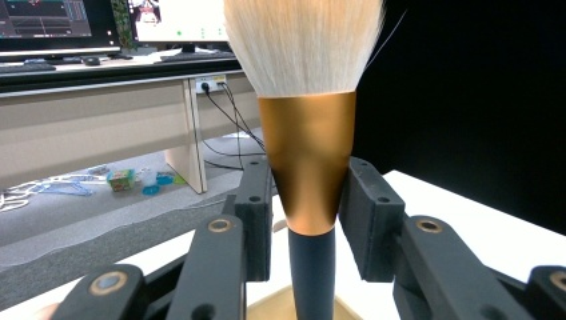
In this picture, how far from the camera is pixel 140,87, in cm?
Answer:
approximately 132.6 cm
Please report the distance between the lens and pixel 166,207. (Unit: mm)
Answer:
approximately 1616 mm
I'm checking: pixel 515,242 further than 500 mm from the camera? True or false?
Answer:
false
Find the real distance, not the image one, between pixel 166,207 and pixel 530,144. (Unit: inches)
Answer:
approximately 63.1 in
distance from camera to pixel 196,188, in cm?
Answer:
approximately 175.3 cm
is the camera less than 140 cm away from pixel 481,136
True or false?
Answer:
true
